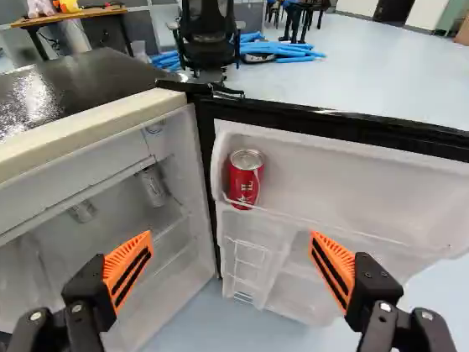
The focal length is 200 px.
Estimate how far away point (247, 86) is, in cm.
235.0
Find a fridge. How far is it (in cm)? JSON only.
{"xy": [45, 121], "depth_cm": 25.5}
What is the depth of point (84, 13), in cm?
188.8
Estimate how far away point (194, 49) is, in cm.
163.9
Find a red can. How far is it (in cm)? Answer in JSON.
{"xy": [246, 178], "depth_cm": 31.0}
